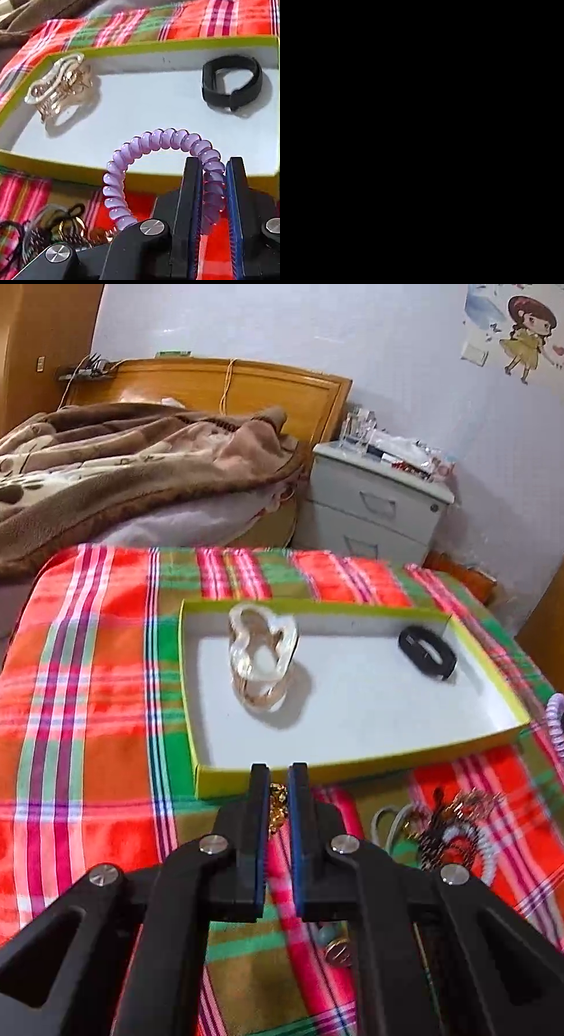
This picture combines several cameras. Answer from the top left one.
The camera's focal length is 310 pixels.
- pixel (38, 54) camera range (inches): 17.2
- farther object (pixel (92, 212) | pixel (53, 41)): pixel (53, 41)
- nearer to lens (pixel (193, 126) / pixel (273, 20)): pixel (193, 126)
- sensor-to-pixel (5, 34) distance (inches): 22.5
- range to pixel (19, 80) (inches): 16.4
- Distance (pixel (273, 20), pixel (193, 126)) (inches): 6.9
